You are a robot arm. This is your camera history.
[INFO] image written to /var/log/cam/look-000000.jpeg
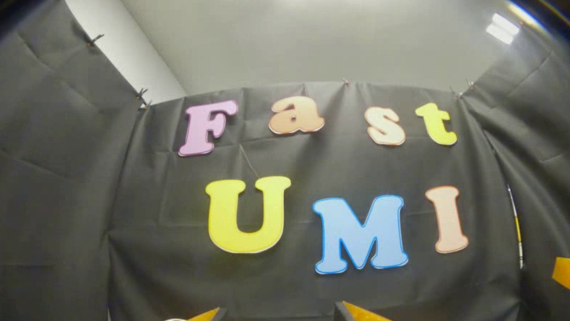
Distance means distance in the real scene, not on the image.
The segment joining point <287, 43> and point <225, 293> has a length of 2571 millimetres.
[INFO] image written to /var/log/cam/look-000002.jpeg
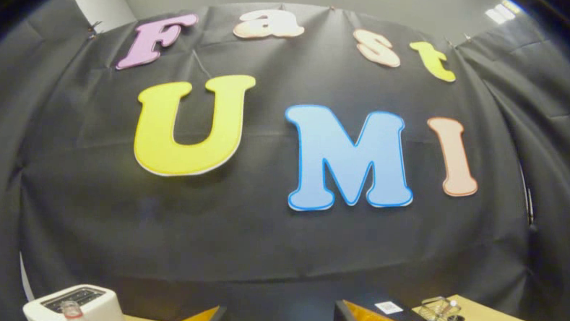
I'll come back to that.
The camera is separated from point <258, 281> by 477 millimetres.
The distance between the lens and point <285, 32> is 741 millimetres.
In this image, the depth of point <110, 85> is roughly 601 millimetres.
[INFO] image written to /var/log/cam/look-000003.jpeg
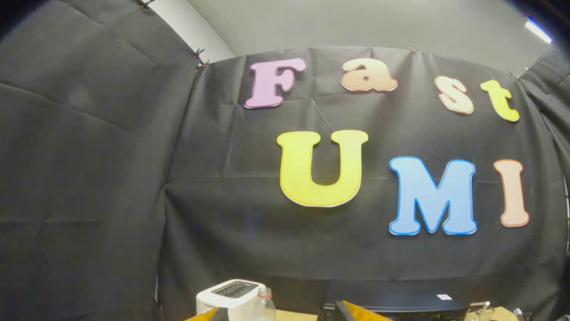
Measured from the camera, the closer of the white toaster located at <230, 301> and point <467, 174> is the white toaster located at <230, 301>.
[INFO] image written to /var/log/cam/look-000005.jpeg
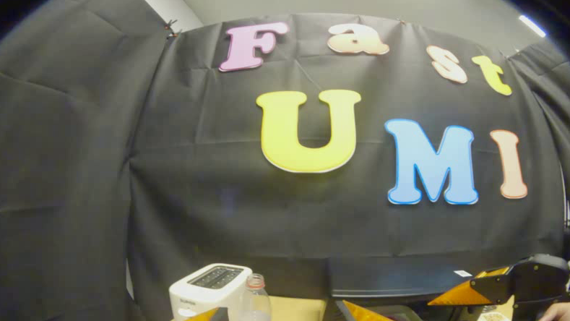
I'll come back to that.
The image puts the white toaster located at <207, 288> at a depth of 381 millimetres.
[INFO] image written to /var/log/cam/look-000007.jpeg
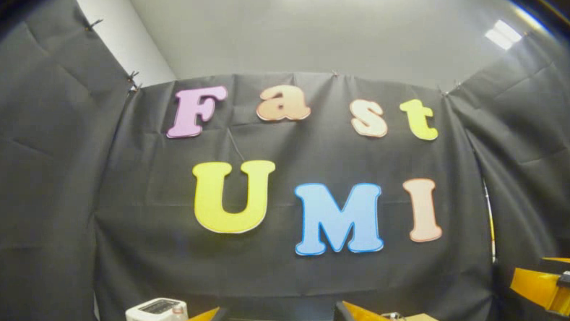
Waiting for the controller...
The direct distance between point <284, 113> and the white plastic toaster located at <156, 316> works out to 1067 millimetres.
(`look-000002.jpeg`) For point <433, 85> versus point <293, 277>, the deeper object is point <433, 85>.
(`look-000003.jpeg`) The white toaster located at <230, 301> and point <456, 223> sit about 817 millimetres from each other.
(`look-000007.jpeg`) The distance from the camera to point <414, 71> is 2415 millimetres.
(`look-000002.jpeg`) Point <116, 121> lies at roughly 560 millimetres from the camera.
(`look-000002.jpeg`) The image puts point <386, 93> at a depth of 703 millimetres.
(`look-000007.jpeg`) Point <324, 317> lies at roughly 465 millimetres from the camera.
